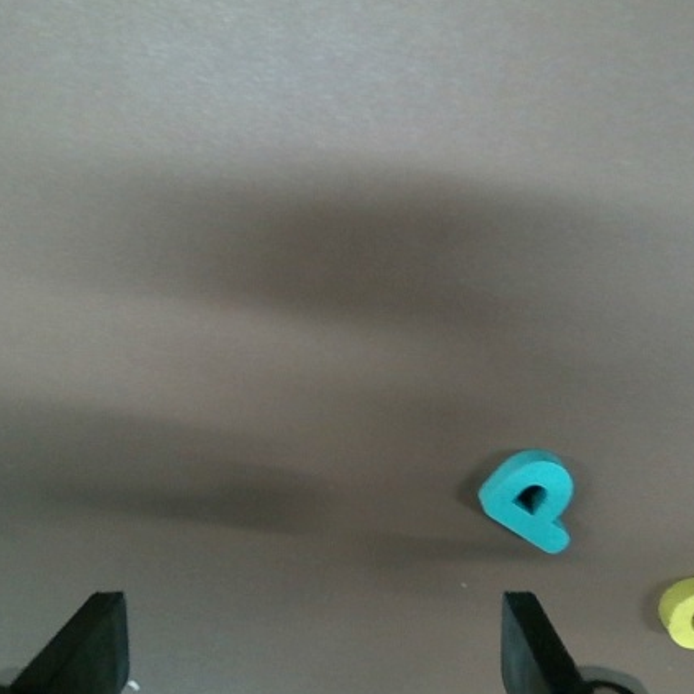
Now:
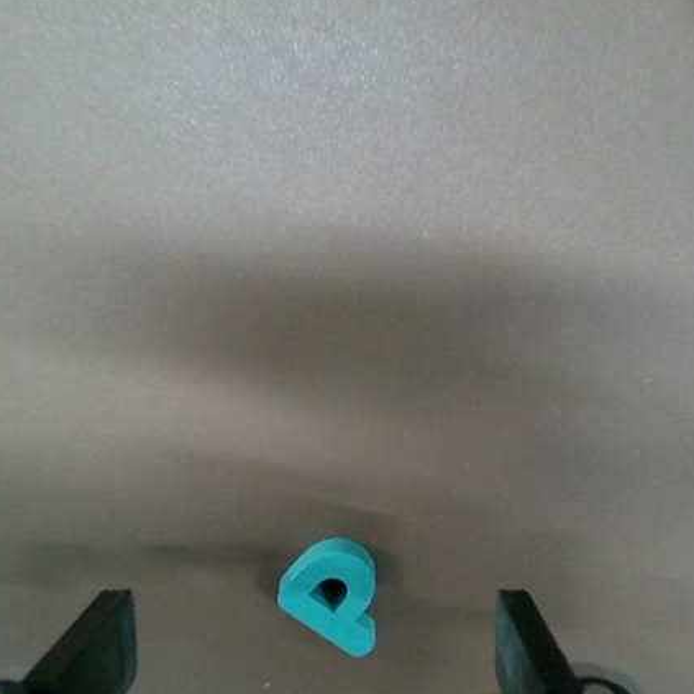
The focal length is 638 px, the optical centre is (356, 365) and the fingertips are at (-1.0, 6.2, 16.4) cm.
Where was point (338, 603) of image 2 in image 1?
[536, 507]
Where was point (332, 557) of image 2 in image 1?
[533, 467]
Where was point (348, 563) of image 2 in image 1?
[546, 470]
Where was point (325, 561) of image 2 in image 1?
[528, 471]
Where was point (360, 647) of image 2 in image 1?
[555, 545]
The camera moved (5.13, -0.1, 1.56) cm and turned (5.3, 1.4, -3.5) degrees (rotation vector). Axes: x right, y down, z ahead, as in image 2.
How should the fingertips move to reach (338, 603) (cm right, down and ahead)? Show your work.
Match in image 1: (536, 507)
Lens distortion: small
Corrected for the turn = (536, 507) rotated by (-5.3, -1.4, 3.5) degrees = (513, 580)
Parallax in x = 513 − 338 = 175 px
Pixels from centre = 513 − 356 = 157 px
Depth = (focal length × move right − pixels from centre × move ahead) / parallax = (638 × 5.13 − 157 × 1.56) / 175 = (3272.94 − 244.92) / 175 = 3028.02 / 175 = 17.3 cm
Right of the camera = (x − centre x) × depth / focal length = (338 − 356) × 17.3 / 638 = -0.5 cm
Down from the camera = (y − centre y) × depth / focal length = (603 − 365) × 17.3 / 638 = 6.5 cm
From the fingertips = (right, down, depth) − fingertips = (-0.5, 6.5, 17.3) − (-1.0, 6.2, 16.4) = (0.5, 0.3, 0.9) cm
Between the fingers? maybe
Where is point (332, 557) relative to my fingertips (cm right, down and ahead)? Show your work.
Match in image 1: (533, 467)
Lens distortion: small
Corrected for the turn = (533, 467) rotated by (-5.3, -1.4, 3.5) degrees = (511, 538)
Parallax in x = 511 − 332 = 179 px
Pixels from centre = 511 − 356 = 155 px
Depth = (focal length × move right − pixels from centre × move ahead) / parallax = (638 × 5.13 − 155 × 1.56) / 179 = (3272.94 − 241.8) / 179 = 3031.14 / 179 = 16.9 cm
Right of the camera = (x − centre x) × depth / focal length = (332 − 356) × 16.9 / 638 = -0.6 cm
Down from the camera = (y − centre y) × depth / focal length = (557 − 365) × 16.9 / 638 = 5.1 cm
From the fingertips = (right, down, depth) − fingertips = (-0.6, 5.1, 16.9) − (-1.0, 6.2, 16.4) = (0.4, -1.1, 0.5) cm
Between the fingers? maybe
